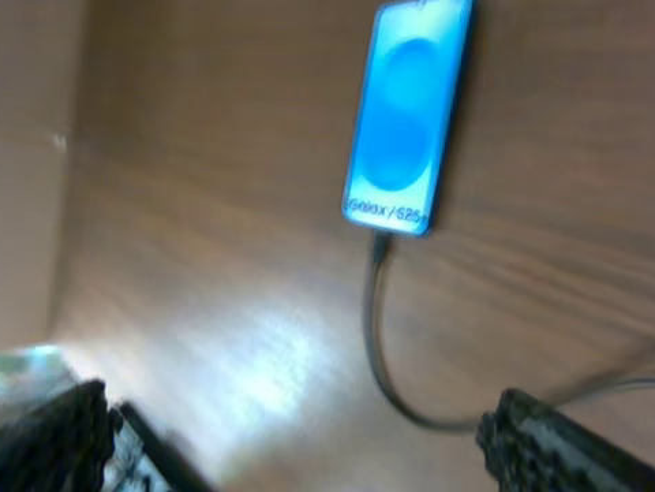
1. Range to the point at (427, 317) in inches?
12.0 in
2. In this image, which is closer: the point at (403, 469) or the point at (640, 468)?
the point at (640, 468)
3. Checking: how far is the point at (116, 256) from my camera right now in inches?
24.9 in
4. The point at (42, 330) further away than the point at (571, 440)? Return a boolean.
true
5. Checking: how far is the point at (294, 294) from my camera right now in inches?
15.3 in
